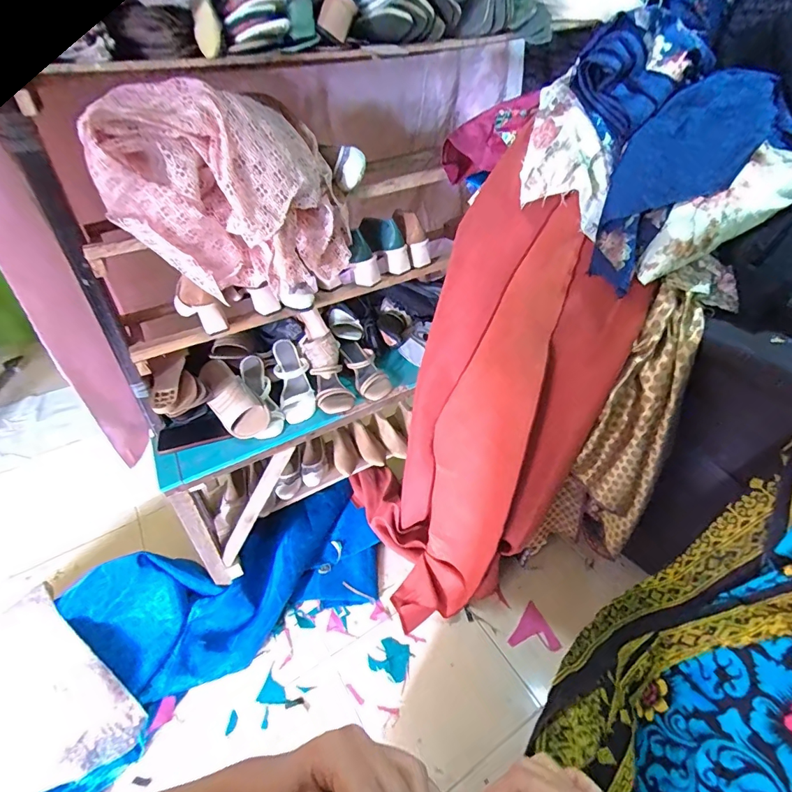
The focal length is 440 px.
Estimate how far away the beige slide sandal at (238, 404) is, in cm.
105.1
